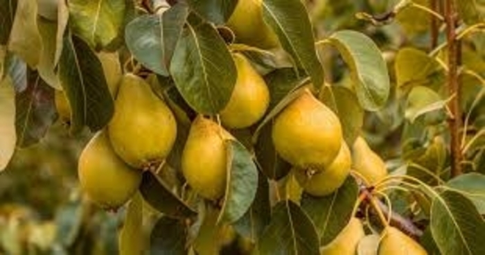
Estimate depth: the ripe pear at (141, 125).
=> Approx. 1.48 metres
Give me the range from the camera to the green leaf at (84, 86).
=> Approx. 1.49 metres
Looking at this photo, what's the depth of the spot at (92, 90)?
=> Approx. 1.49 metres
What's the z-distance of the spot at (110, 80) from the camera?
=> Approx. 1.53 metres
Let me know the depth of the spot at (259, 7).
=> Approx. 1.52 metres
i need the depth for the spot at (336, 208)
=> Approx. 1.58 metres
